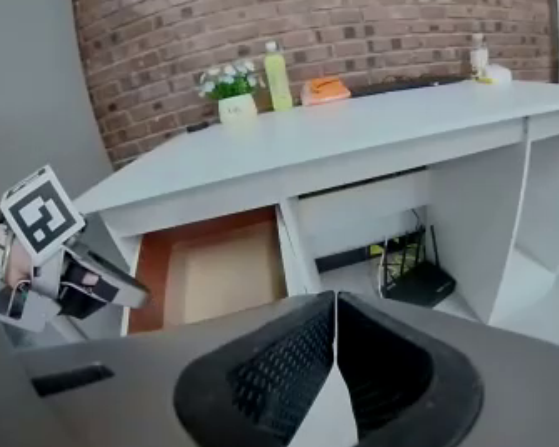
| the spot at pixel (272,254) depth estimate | 519 millimetres |
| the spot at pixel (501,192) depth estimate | 463 millimetres |
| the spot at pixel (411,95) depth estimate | 570 millimetres |
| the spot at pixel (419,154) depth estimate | 372 millimetres |
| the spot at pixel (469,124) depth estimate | 278 millimetres |
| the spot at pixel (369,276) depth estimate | 1041 millimetres |
